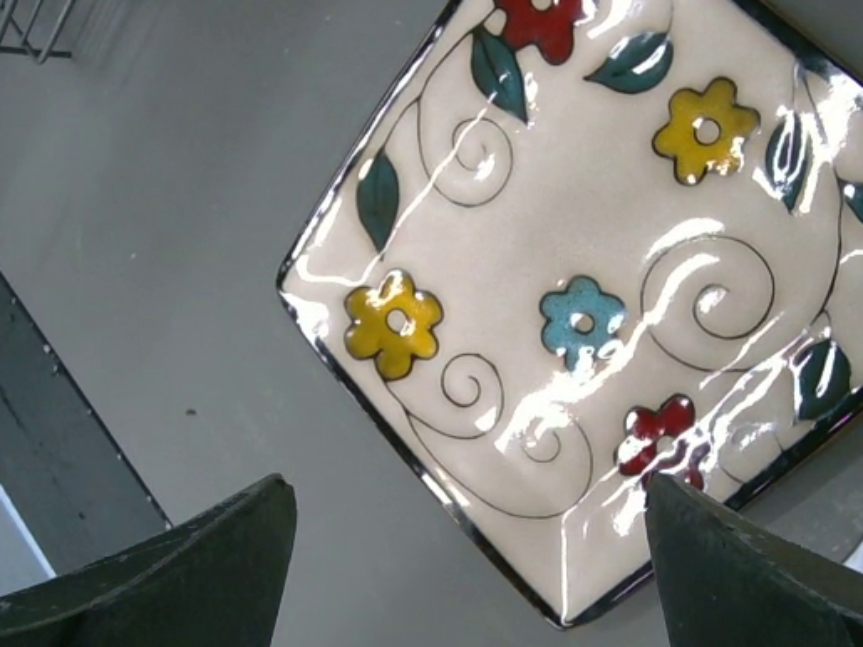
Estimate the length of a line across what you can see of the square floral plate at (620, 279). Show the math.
Physical size ≈ 21.3 cm
Opposite edges: (385, 434), (829, 59)
Apparent size = sqrt((829 - 385)^2 + (434 - 59)^2) = 581 px
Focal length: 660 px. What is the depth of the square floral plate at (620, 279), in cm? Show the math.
Distance from the camera = focal length * physical size / apparent size = 660 * 21.3 / 581 = 24.2 cm
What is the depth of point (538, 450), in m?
0.269
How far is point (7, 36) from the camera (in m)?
0.405
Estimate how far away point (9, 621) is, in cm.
7.1
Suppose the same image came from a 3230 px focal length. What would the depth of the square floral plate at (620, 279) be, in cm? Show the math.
Distance from the camera = focal length * physical size / apparent size = 3230 * 21.3 / 581 = 118.4 cm
